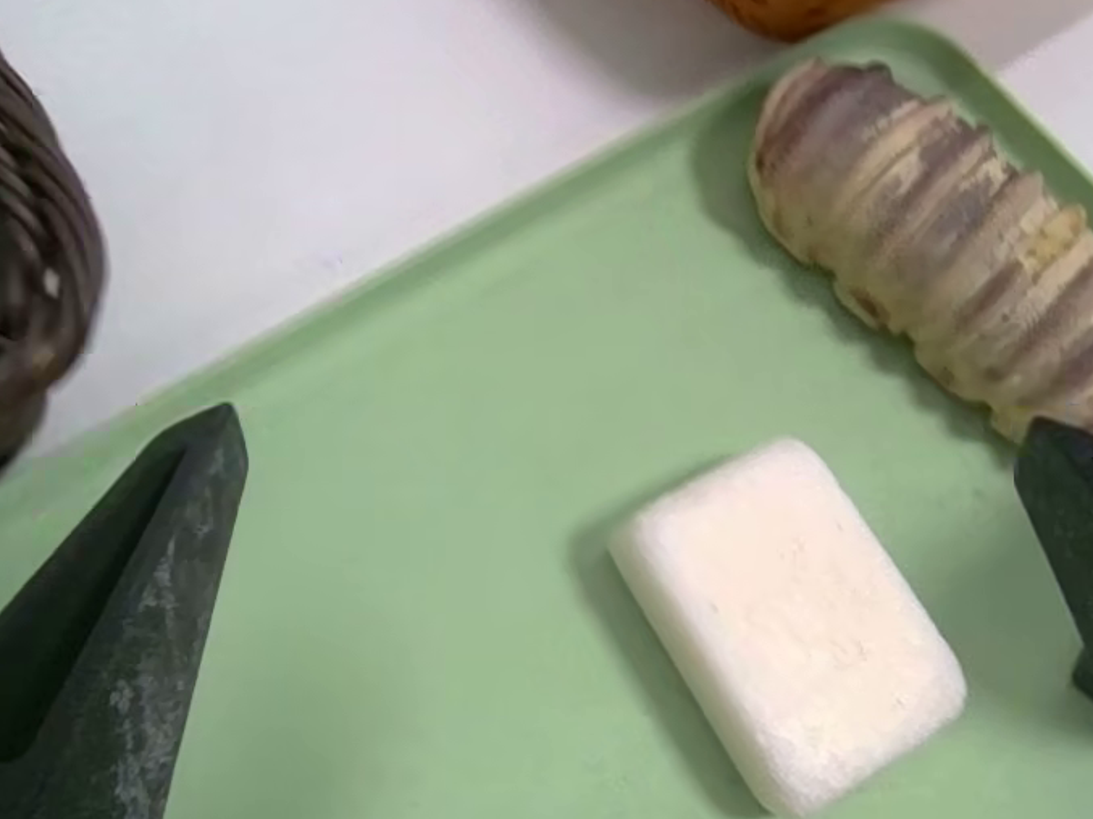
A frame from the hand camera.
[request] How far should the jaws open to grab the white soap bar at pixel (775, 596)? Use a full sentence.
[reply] A grasp on the white soap bar at pixel (775, 596) requires a jaw opening of about 62 millimetres.
